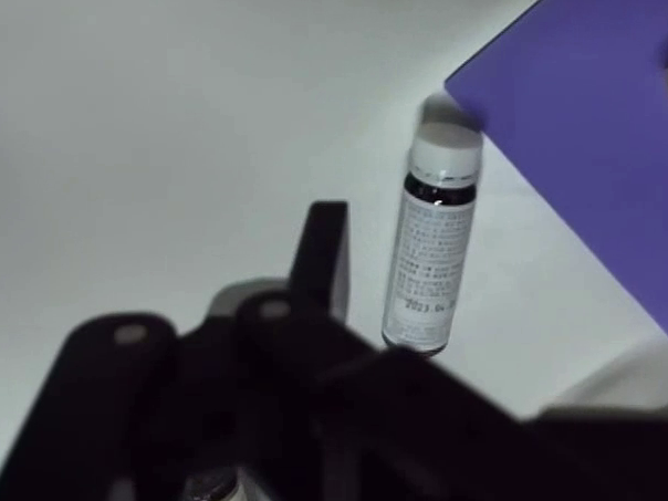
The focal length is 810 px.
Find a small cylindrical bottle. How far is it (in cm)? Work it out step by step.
Location: (446, 152)
Edges: (397, 232), (467, 243)
Span in the image = sqrt((467 - 397)**2 + (243 - 232)**2) = 71 px
True span ~ 2.3 cm
Distance = focal length * true span / span in the image = 810 * 2.3 / 71 = 26.2 cm
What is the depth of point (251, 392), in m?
0.113
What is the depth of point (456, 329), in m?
0.295
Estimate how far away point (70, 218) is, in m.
0.298
